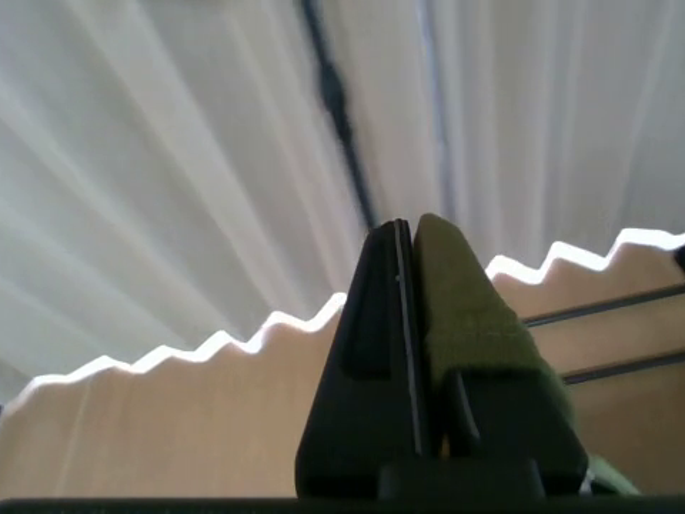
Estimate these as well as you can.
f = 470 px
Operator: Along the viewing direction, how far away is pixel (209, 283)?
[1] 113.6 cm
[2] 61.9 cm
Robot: 1
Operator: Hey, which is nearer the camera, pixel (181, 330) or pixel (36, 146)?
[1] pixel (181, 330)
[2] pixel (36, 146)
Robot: 2
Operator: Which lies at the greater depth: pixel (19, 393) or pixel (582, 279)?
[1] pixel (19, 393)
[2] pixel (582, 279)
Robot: 1
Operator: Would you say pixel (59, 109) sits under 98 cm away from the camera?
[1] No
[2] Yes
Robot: 2
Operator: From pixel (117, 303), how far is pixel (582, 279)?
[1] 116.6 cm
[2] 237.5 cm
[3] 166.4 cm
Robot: 1
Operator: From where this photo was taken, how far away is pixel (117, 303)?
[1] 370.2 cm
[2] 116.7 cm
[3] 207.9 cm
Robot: 2
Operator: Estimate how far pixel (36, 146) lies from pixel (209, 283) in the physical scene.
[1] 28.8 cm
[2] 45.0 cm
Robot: 2
